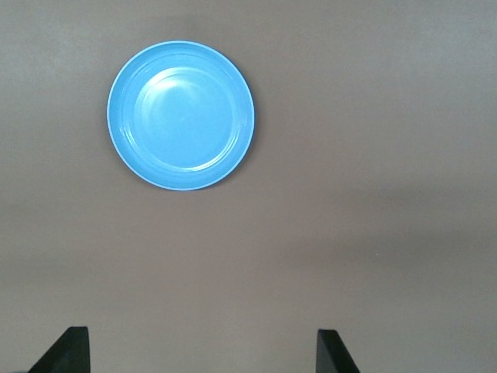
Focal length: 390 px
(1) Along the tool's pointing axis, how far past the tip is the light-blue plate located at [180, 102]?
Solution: Roughly 390 millimeters.
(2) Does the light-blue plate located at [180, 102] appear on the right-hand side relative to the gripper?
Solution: Nope.
